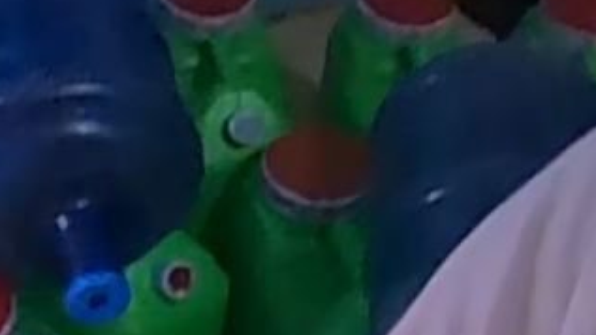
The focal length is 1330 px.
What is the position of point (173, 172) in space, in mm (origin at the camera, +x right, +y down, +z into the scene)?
(-129, 5, 1383)

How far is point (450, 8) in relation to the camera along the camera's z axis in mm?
2060

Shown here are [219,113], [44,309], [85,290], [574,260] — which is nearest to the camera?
[574,260]

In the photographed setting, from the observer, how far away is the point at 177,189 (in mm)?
1403

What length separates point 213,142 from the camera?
1.701 m

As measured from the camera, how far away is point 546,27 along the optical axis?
1.896m

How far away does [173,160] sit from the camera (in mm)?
1381

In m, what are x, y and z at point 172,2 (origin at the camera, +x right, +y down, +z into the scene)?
(-0.185, -0.241, 1.947)

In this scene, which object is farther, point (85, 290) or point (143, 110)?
point (143, 110)

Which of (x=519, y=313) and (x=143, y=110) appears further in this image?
(x=143, y=110)

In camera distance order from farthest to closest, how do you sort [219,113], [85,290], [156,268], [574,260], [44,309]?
1. [219,113]
2. [156,268]
3. [44,309]
4. [85,290]
5. [574,260]

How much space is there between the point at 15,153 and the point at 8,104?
4.8 cm

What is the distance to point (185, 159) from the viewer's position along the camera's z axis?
1.402 meters

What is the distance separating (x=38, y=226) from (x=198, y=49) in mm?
724

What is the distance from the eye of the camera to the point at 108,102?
126.2 cm

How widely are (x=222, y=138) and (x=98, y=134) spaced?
45.3cm

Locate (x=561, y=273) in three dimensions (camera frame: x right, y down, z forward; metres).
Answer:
(0.052, 0.021, 0.267)

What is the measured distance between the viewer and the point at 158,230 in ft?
4.674

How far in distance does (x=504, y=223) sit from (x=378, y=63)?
1657 mm

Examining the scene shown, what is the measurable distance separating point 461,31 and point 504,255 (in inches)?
70.91

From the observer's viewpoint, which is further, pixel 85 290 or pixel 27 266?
pixel 27 266

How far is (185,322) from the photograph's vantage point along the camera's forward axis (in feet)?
4.746
